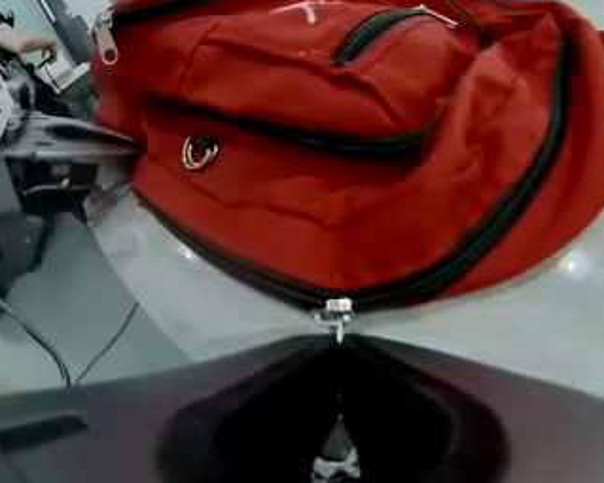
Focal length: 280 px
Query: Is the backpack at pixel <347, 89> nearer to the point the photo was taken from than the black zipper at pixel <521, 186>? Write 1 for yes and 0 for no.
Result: 0
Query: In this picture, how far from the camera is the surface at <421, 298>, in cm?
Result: 11.1 cm.
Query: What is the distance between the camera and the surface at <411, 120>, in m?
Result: About 0.130 m.
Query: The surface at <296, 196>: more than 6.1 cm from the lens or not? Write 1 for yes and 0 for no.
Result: 1
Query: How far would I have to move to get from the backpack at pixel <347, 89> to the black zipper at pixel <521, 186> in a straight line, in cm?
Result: ~9.8 cm
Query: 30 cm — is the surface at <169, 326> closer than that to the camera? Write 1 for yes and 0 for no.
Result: 1
